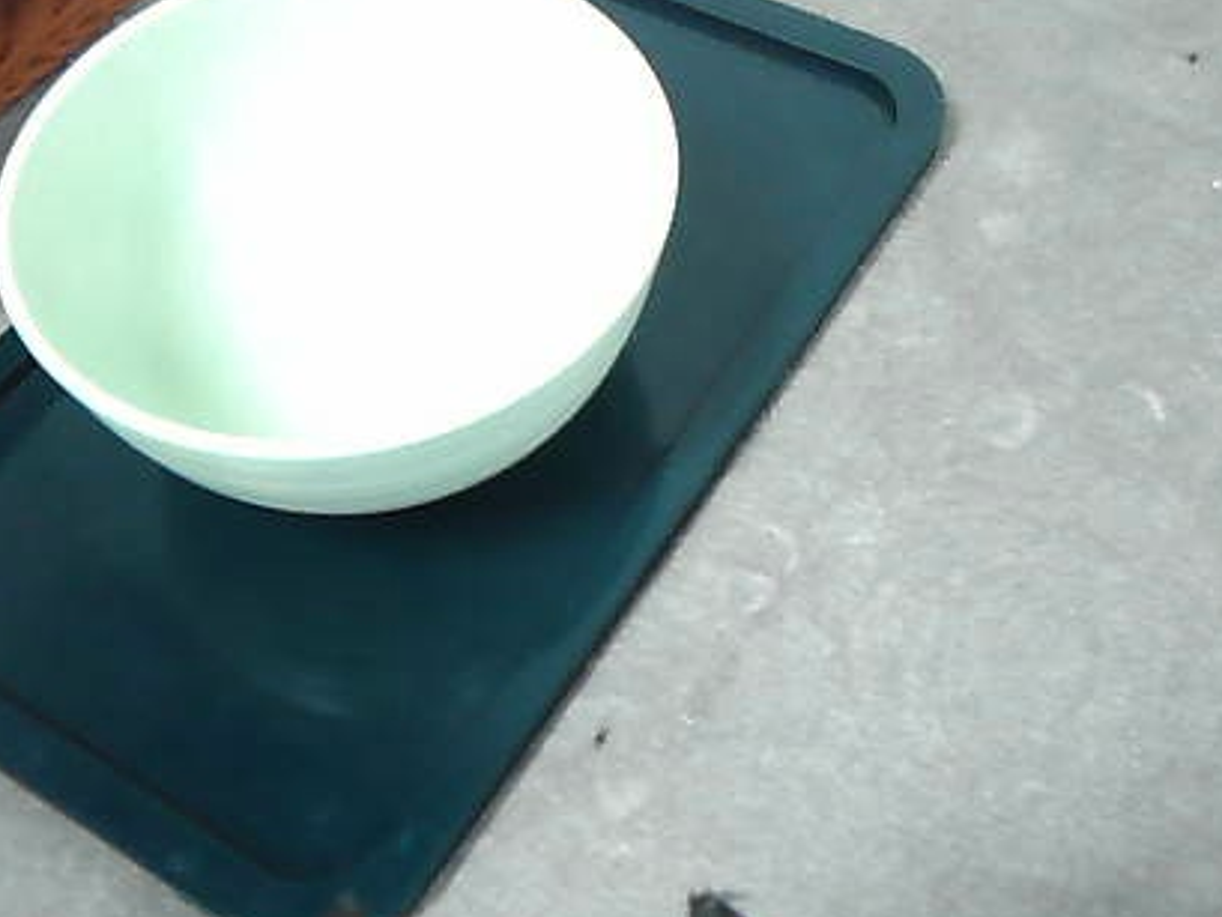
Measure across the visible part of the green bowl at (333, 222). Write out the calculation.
Real size ≈ 12.6 cm
Opposite edges: (42, 100), (628, 334)
Size in the image = √((628 − 42)² + (334 − 100)²) = 631 px
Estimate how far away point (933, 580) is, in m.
0.284
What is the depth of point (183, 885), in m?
0.257
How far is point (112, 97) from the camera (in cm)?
27.9
